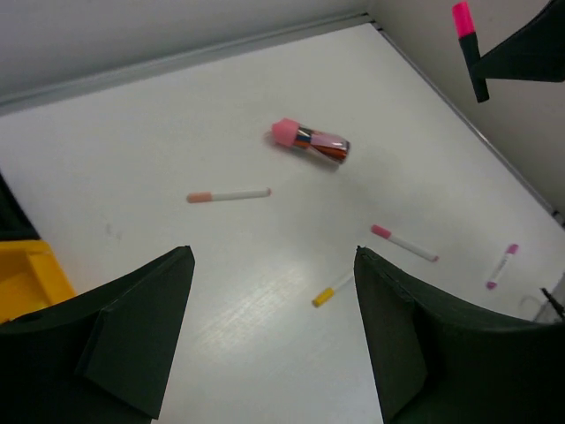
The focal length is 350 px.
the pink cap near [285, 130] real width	1.6 inches.
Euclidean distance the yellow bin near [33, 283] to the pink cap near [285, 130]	15.5 inches.
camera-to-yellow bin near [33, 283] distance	15.2 inches.
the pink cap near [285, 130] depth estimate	22.1 inches.
